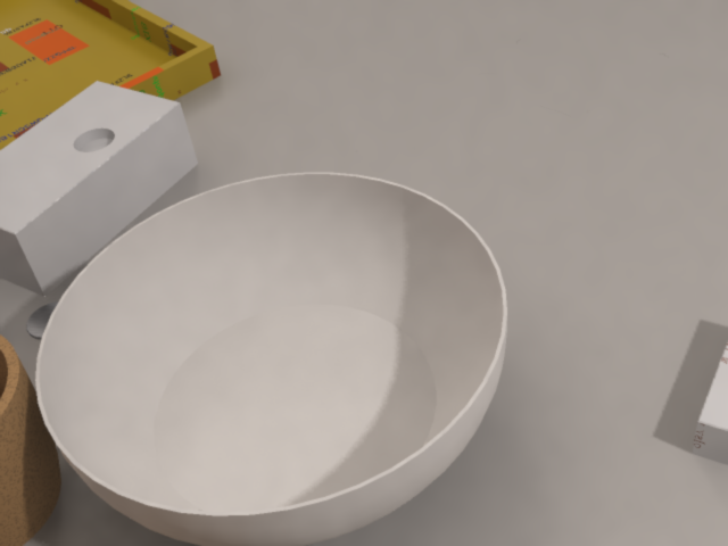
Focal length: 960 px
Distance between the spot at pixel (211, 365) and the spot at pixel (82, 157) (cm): 14.4
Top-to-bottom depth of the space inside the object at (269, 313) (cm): 5.1
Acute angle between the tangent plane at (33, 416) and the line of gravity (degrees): 2
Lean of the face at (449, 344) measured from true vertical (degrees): 47
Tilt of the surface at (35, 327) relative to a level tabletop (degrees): 1
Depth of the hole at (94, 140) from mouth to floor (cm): 0.6
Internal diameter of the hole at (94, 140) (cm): 2.1
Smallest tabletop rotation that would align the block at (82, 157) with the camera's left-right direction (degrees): 58
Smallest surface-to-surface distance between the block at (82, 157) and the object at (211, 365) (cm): 7.1
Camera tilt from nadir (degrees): 48
